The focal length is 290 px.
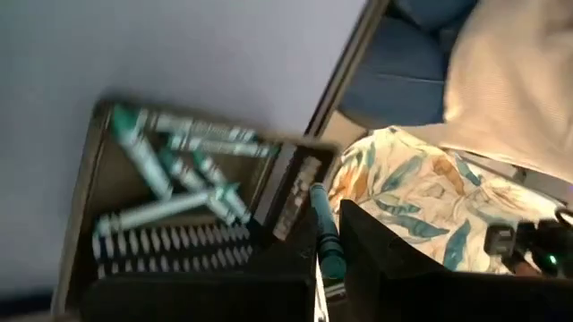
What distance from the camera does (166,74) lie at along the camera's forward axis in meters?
0.166

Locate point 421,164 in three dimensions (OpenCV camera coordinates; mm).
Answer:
(755, 1, 1651)

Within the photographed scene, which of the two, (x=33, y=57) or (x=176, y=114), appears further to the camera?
(x=176, y=114)

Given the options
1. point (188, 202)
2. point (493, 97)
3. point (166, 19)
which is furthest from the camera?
point (493, 97)

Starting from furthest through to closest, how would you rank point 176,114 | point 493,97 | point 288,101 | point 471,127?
1. point 471,127
2. point 493,97
3. point 288,101
4. point 176,114

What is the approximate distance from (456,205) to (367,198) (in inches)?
19.10

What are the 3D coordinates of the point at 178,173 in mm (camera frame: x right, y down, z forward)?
(-72, 7, 188)

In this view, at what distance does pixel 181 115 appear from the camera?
17.6 cm

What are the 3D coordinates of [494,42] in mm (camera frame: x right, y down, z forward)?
(385, -228, 537)

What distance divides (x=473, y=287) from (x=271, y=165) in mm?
214

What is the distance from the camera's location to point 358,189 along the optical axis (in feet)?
6.036

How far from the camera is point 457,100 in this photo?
1.931ft

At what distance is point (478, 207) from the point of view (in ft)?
4.646

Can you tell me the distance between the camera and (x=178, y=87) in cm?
17.3

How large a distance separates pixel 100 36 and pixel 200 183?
0.336ft

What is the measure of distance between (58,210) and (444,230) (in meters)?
1.654

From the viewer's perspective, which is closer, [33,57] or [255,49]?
[33,57]

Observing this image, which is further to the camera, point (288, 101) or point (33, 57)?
point (288, 101)

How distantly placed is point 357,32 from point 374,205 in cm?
161.2

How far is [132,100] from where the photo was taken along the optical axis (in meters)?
0.160

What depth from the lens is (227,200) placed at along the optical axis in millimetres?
228

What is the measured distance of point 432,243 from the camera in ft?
4.946

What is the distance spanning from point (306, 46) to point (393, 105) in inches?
15.67
